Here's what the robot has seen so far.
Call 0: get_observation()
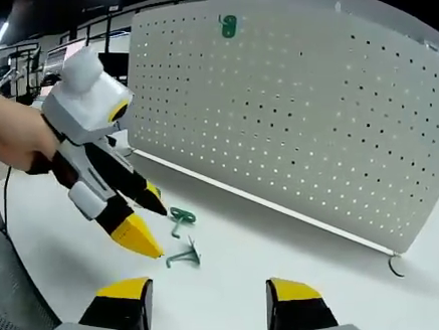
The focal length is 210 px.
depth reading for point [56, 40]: 345.1 centimetres
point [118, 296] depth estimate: 7.3 centimetres
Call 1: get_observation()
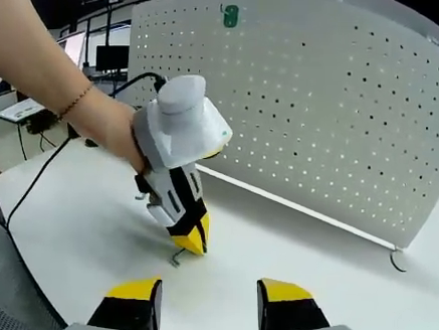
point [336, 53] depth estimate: 25.4 centimetres
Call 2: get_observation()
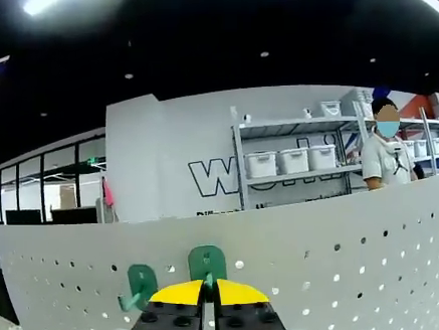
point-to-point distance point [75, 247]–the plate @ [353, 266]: 24.1 centimetres
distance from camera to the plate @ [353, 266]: 13.2 centimetres
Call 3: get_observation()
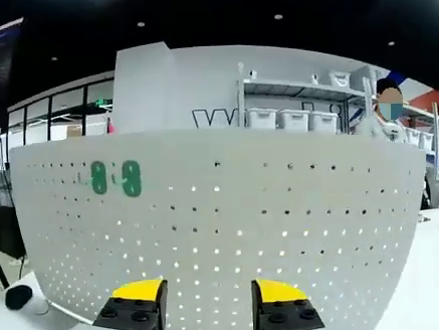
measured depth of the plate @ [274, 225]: 22.5 centimetres
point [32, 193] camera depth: 26.8 centimetres
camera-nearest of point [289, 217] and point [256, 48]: point [289, 217]
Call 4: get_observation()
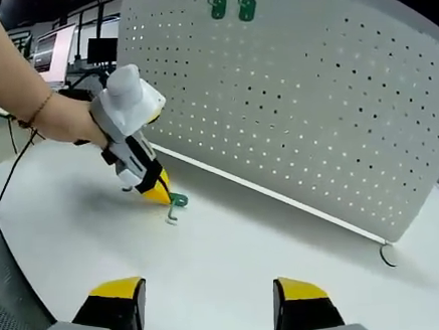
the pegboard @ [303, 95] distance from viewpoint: 29.9 centimetres
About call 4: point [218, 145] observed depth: 40.4 centimetres
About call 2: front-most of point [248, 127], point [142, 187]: point [248, 127]
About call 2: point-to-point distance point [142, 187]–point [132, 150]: 53.2 centimetres
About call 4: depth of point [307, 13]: 24.0 centimetres
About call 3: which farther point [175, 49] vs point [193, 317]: point [175, 49]
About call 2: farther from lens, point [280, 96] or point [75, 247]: point [280, 96]
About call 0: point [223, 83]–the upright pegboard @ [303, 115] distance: 15.0 centimetres
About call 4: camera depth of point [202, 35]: 32.9 centimetres
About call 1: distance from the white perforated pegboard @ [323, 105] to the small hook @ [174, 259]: 31.0 centimetres
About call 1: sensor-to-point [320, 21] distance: 24.3 centimetres
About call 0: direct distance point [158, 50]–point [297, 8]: 29.7 centimetres
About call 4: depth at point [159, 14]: 34.3 centimetres
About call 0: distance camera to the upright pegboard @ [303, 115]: 31.7 centimetres
